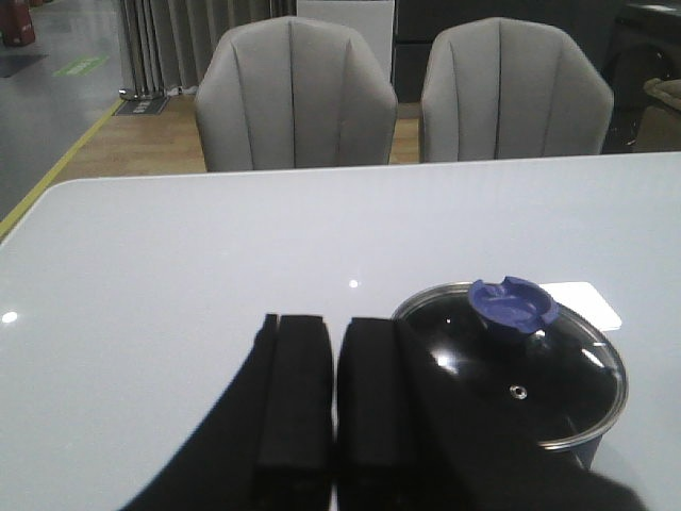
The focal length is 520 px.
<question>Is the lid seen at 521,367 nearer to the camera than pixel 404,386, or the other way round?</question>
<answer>Pixel 404,386.</answer>
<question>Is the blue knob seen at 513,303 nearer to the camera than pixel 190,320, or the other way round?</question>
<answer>The blue knob seen at 513,303.</answer>
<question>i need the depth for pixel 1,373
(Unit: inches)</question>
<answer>19.0 in.</answer>
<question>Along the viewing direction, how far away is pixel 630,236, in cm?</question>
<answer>70.9 cm.</answer>
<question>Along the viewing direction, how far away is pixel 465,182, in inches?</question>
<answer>33.6 in.</answer>
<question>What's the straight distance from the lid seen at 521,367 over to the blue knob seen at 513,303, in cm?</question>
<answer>4.4 cm.</answer>
